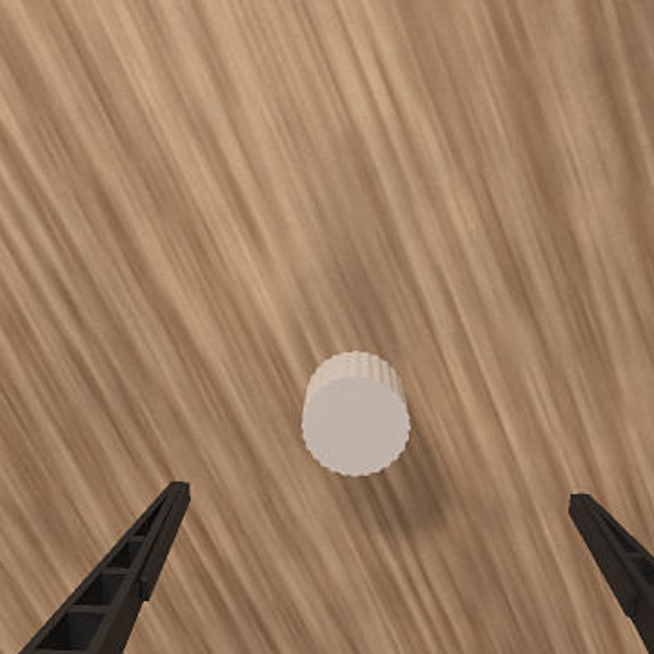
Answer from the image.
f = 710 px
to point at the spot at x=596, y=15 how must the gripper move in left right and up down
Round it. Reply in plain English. For a straight-on approach to the spot at x=596, y=15, shift the end effector 6 centimetres to the right and 12 centimetres up.
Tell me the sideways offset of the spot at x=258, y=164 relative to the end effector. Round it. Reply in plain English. The lateral move that lines the hand up with the spot at x=258, y=164 is 4 centimetres to the left.
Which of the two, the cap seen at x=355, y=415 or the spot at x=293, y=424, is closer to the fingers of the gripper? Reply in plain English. From the fingertips, the nearer of the cap seen at x=355, y=415 and the spot at x=293, y=424 is the cap seen at x=355, y=415.
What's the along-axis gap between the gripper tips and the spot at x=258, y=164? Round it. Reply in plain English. Moving straight along its axis, the tool tip reaches the level of the spot at x=258, y=164 after 7 centimetres.
